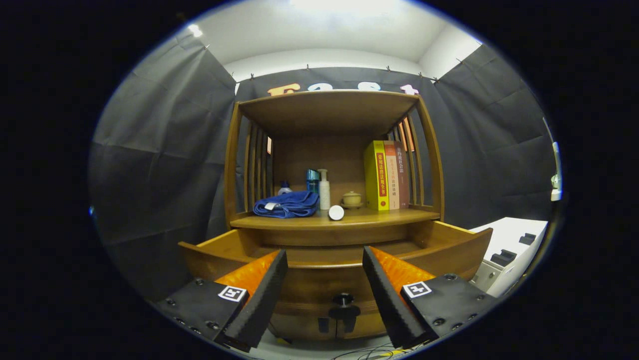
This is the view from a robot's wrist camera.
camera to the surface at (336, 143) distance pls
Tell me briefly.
Looks like 0.746 meters.

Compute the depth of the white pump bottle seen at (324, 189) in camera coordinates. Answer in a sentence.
The camera is 0.683 meters from the white pump bottle seen at (324, 189).

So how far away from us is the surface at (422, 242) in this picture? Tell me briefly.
Somewhere near 0.384 meters.

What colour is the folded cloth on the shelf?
The folded cloth is blue.

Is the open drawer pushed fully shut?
No, it is pulled out.

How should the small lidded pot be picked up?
Grip its body gently, keeping it upright.

